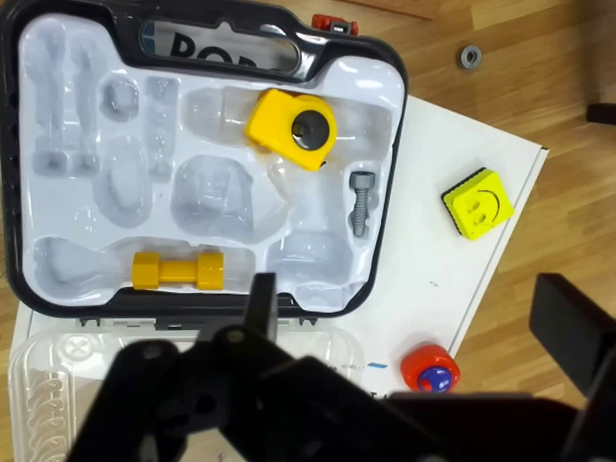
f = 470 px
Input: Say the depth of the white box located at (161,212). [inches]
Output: That's 13.9 inches.
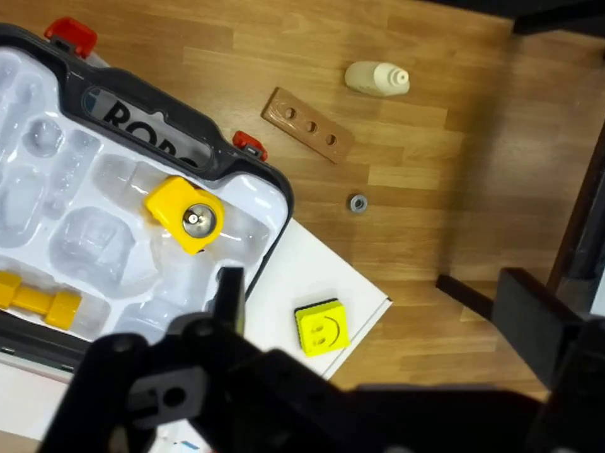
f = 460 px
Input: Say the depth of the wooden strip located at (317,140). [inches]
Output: That's 22.4 inches.
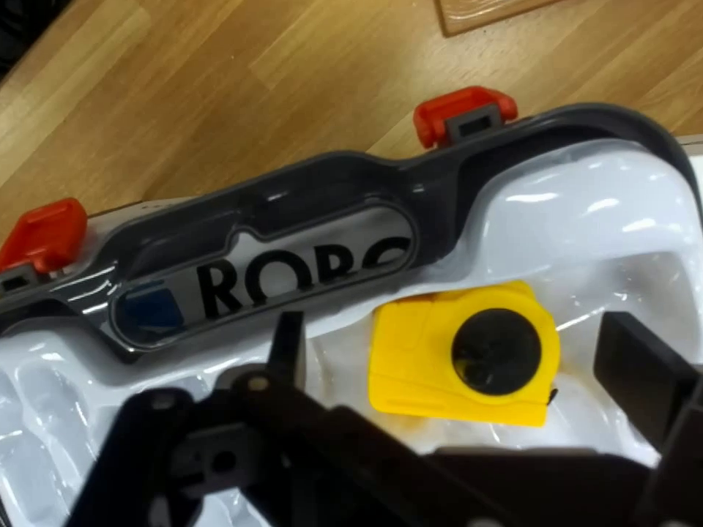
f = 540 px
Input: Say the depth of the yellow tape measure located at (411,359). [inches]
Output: That's 7.4 inches.
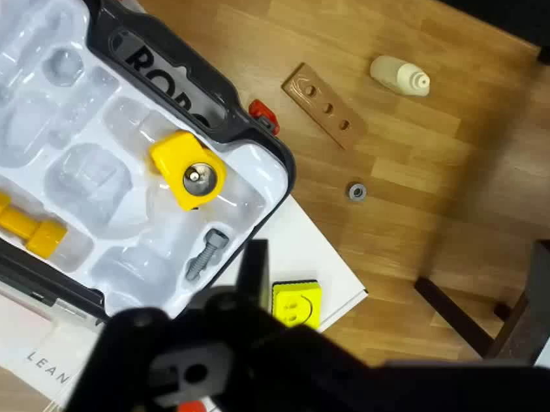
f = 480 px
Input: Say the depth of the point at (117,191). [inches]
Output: That's 17.3 inches.
